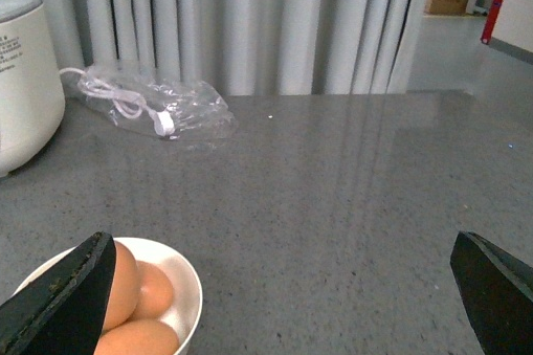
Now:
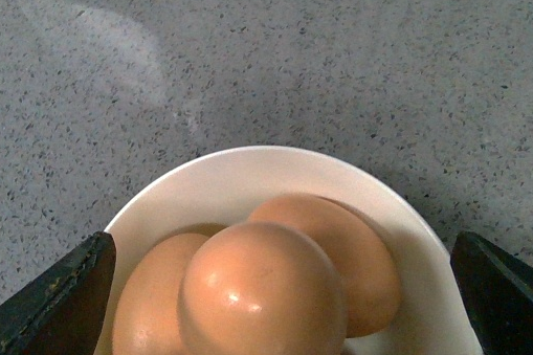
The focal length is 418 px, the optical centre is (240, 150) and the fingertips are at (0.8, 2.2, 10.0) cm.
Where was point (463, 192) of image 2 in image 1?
[204, 256]
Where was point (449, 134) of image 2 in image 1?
[194, 234]
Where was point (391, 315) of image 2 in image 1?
[169, 299]
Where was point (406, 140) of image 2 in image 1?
[173, 242]
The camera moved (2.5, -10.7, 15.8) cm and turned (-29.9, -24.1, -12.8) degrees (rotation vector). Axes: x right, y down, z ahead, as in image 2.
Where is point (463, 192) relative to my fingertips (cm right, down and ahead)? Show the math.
In image 1: (204, 256)
Lens distortion: small
With the camera's turn undone = (204, 256) rotated by (29.9, 24.1, 12.8) degrees = (390, 41)
Shift in y = 41 - 192 = -151 px
Pixels from centre = 41 - 150 = -109 px
Depth = (focal length × move down - pixels from centre × move ahead) / shift = (418 × (-10.7) - (-109) × 15.8) / (-151) = (-4472.6 - (-1722.2)) / (-151) = -2750.4 / (-151) = 18.2 cm
Right of the camera = (x - centre x) × depth / focal length = (463 - 240) × 18.2 / 418 = 9.7 cm
Down from the camera = (y - centre y) × depth / focal length = (192 - 150) × 18.2 / 418 = 1.8 cm
Offset = (right, down, depth) - fingertips = (9.7, 1.8, 18.2) - (0.8, 2.2, 10.0) = (8.9, -0.4, 8.2) cm
Between the fingers? no
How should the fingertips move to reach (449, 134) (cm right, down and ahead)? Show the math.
In image 1: (194, 234)
Lens distortion: small
With the camera's turn undone = (194, 234) rotated by (29.9, 24.1, 12.8) degrees = (386, 15)
Shift in y = 15 - 134 = -119 px
Pixels from centre = 15 - 150 = -135 px
Depth = (focal length × move down - pixels from centre × move ahead) / shift = (418 × (-10.7) - (-135) × 15.8) / (-119) = (-4472.6 - (-2133)) / (-119) = -2339.6 / (-119) = 19.7 cm
Right of the camera = (x - centre x) × depth / focal length = (449 - 240) × 19.7 / 418 = 9.8 cm
Down from the camera = (y - centre y) × depth / focal length = (134 - 150) × 19.7 / 418 = -0.8 cm
Offset = (right, down, depth) - fingertips = (9.8, -0.8, 19.7) - (0.8, 2.2, 10.0) = (9.0, -3.0, 9.7) cm
Between the fingers? no
